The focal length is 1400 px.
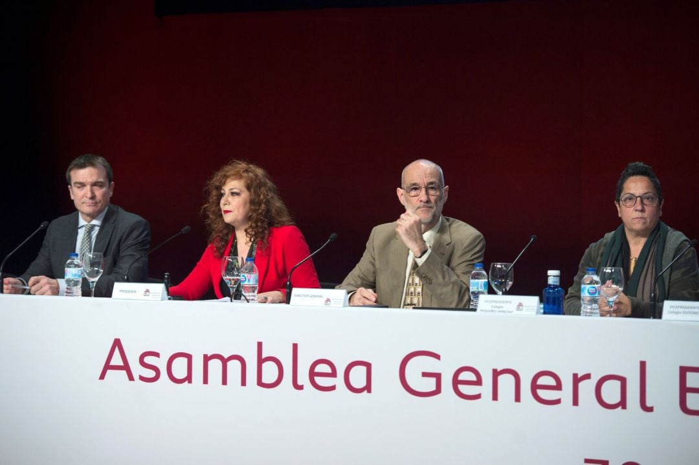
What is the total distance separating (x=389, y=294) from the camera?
5957mm

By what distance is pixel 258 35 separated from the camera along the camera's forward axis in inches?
368

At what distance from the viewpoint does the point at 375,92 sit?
29.6ft

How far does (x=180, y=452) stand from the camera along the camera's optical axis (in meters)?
4.17

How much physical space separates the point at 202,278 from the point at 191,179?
338cm

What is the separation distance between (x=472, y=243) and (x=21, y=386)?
2.10 meters

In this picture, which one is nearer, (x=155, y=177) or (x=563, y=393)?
(x=563, y=393)

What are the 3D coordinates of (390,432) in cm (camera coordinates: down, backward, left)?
(55, -387, -11)

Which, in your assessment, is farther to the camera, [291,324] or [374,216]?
[374,216]

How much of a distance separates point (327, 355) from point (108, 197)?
301cm

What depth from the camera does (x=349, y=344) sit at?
3961mm

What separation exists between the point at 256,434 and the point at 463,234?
203 centimetres

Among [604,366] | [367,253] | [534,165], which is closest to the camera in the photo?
[604,366]

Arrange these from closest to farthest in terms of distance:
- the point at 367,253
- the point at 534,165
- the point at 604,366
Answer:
the point at 604,366
the point at 367,253
the point at 534,165

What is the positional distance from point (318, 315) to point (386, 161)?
5086mm

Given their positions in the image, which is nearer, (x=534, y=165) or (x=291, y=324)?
(x=291, y=324)

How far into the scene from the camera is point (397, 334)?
390cm

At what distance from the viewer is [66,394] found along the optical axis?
4340mm

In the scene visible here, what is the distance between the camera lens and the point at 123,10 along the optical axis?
9.59m

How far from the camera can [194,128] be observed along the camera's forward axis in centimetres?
955

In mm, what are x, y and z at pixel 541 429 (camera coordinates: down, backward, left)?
(512, -3654, -500)

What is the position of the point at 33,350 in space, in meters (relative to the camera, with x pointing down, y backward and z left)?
(0.37, -4.42, 1.00)

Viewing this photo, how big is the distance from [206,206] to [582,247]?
9.11 feet
